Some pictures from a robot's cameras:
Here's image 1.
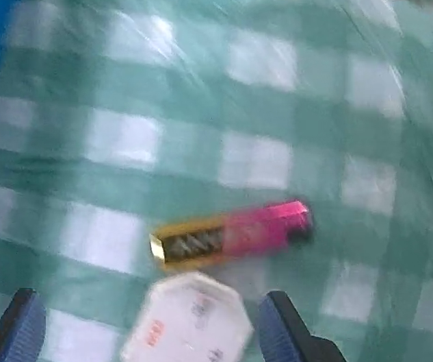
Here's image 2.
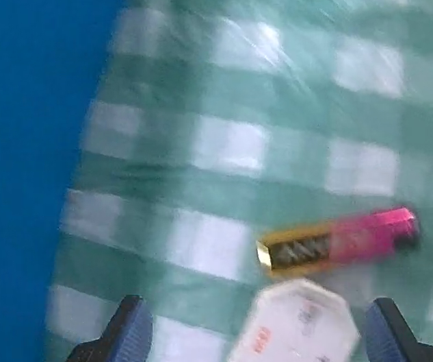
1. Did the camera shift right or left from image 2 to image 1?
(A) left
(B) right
B
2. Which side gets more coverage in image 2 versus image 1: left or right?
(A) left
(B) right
A
